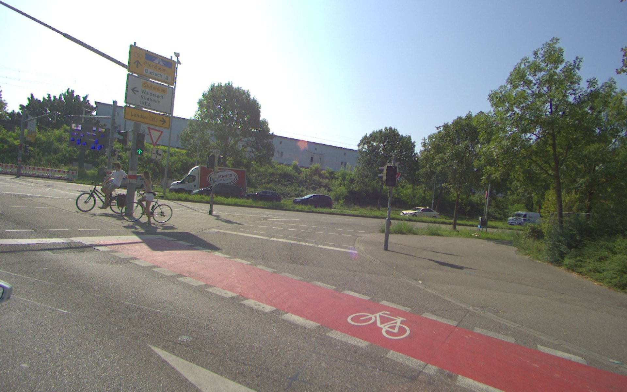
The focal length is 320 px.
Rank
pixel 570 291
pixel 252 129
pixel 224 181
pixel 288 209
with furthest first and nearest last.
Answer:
pixel 252 129 > pixel 224 181 > pixel 288 209 > pixel 570 291

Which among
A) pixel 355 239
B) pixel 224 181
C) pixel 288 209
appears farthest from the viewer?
pixel 224 181

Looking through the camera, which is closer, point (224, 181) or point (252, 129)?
point (224, 181)

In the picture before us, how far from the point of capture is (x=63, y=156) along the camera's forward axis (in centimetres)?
3792

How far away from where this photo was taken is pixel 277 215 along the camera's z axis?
870 inches

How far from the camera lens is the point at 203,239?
9.30 metres

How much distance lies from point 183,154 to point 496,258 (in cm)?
4595

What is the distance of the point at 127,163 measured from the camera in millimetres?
41141

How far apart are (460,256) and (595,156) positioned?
12522 mm

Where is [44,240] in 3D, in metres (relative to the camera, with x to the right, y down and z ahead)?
(-5.57, 0.71, 6.63)

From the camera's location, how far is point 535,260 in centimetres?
1244

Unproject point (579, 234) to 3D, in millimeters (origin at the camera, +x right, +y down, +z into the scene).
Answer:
(9226, 998, 11220)

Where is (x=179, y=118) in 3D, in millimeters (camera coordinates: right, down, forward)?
(-30700, -18853, 72821)

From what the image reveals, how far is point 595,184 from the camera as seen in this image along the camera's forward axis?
1835 centimetres

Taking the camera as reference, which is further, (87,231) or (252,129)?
(252,129)

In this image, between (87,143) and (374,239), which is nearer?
(374,239)

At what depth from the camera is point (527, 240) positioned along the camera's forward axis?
15020mm

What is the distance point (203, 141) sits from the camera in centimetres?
3966

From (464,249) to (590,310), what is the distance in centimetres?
842

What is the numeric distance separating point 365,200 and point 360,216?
22402mm

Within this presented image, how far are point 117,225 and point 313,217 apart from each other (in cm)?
1538

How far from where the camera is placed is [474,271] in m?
9.31

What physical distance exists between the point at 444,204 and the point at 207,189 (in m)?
47.2
